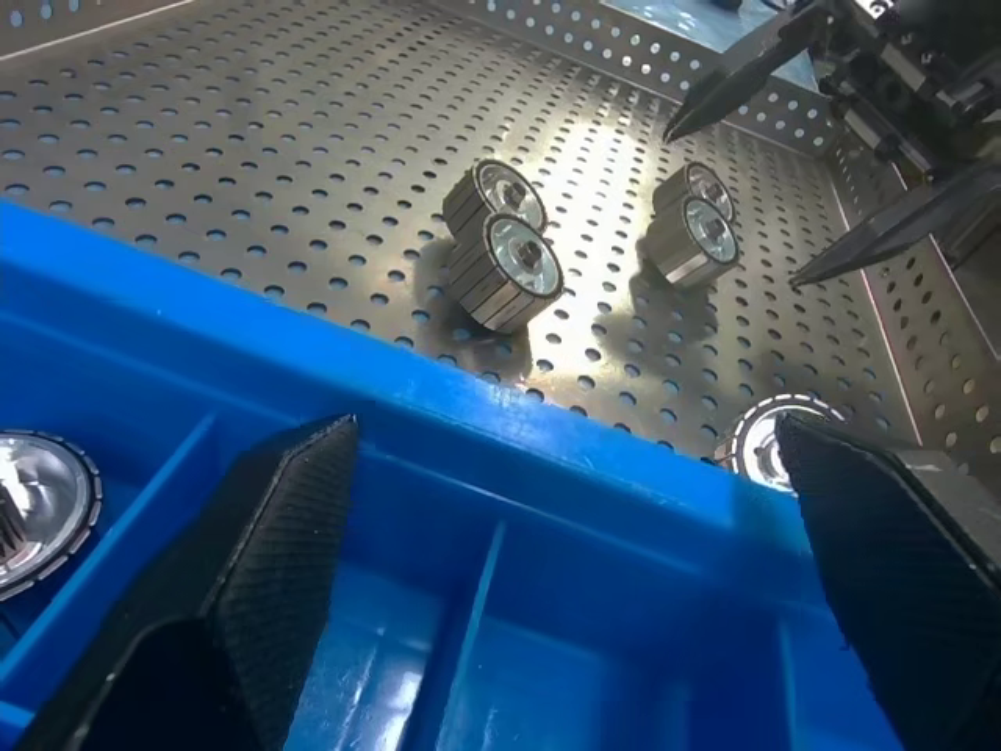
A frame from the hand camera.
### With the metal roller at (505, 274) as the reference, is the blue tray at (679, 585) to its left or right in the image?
Right.

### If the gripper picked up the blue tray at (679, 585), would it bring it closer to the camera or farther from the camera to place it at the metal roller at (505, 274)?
Farther.

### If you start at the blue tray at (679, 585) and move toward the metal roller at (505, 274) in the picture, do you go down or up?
Up.

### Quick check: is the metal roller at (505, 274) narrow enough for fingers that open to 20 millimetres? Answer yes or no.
No.

